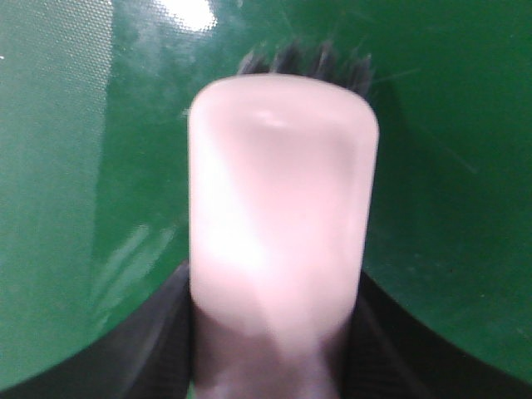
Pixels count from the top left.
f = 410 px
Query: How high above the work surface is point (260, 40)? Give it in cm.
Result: approx. 0.0 cm
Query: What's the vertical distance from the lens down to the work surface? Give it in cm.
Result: approx. 15.4 cm
